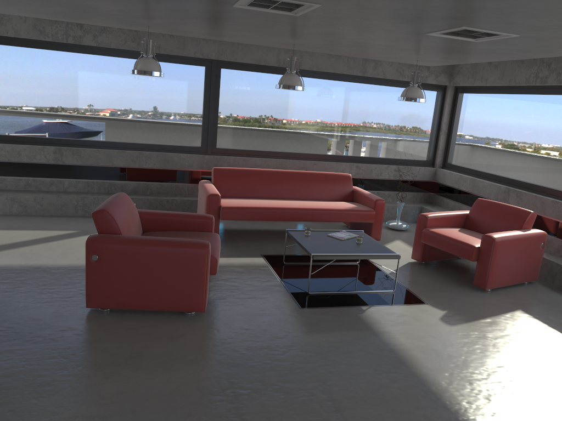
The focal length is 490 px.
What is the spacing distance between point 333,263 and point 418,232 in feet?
3.99

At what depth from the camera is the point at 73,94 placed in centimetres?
724

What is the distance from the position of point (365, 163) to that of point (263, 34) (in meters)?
3.77

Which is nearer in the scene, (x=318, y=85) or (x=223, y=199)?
(x=223, y=199)

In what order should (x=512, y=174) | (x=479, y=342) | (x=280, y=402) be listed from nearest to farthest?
(x=280, y=402), (x=479, y=342), (x=512, y=174)

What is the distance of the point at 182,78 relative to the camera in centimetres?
760

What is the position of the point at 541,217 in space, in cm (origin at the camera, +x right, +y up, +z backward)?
(357, -9, -666)

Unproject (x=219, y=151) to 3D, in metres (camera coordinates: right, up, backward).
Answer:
(-1.00, 0.97, -7.97)

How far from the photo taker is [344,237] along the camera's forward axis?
5692 millimetres

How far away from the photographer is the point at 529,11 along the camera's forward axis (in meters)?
3.19

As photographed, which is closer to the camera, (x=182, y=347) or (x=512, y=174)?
(x=182, y=347)

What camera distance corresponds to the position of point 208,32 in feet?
19.0

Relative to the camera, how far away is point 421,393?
344cm

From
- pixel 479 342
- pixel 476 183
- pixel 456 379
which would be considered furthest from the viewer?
pixel 476 183

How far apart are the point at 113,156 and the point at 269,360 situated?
491cm

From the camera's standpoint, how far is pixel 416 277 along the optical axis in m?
5.86

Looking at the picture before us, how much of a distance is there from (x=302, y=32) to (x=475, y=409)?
12.5 feet

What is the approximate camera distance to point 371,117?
28.3 ft

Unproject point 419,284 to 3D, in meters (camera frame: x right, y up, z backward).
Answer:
(1.59, -0.86, -5.62)

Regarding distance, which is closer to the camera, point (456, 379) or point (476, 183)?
point (456, 379)

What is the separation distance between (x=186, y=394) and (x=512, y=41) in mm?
4074

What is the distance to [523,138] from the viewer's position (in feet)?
23.8

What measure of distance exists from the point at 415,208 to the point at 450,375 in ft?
17.5
